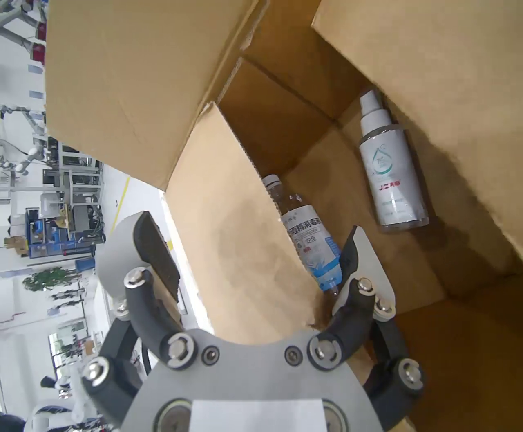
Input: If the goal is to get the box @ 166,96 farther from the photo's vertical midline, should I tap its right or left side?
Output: right
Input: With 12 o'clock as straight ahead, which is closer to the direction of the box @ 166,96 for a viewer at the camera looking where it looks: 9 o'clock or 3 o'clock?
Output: 9 o'clock
